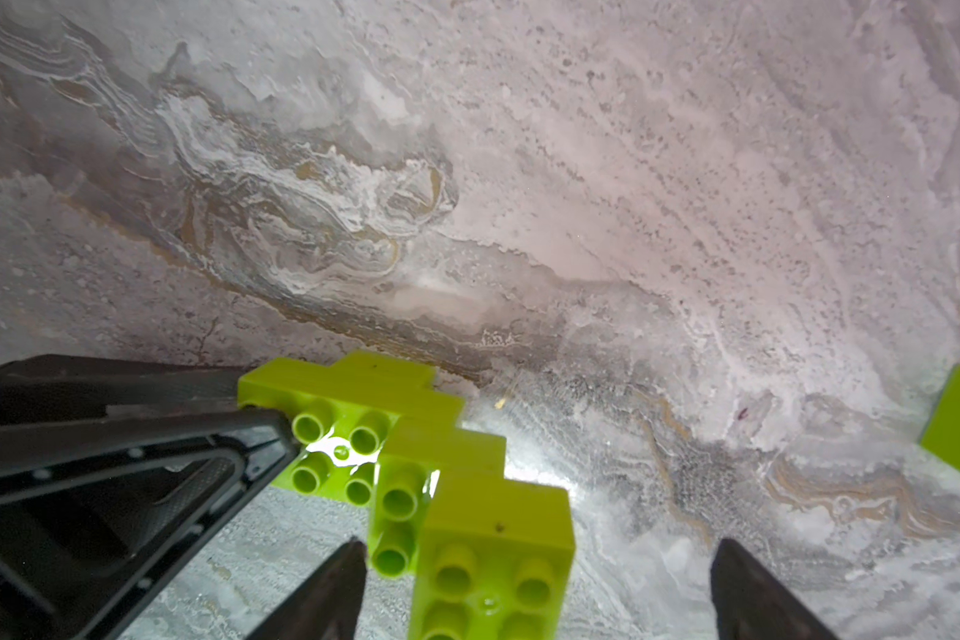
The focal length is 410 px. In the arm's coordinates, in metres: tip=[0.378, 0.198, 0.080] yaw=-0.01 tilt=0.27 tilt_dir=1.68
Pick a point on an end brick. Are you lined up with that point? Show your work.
End brick: pixel (493, 569)
Where the gripper would land: (534, 565)
Error right in the image ≈ -0.008 m
Error up in the image ≈ 0.008 m
Image right, in the arm's axes = (cos(yaw), sin(yaw)) = (cos(-0.01), sin(-0.01)) = (1.000, -0.010)
Image up, in the arm's axes = (-sin(yaw), cos(yaw)) = (0.010, 1.000)
Move = error right × image right + error up × image up = -0.008 × (1.000, -0.010) + 0.008 × (0.010, 1.000) = (-0.008, 0.008) m
New position = tip + move = (0.378, 0.198) + (-0.008, 0.008) = (0.370, 0.206) m
Distance to move = √((-0.008)² + 0.008²) = 0.011 m
Lined up (within 0.02 m)? 0.011 < 0.02, so yes
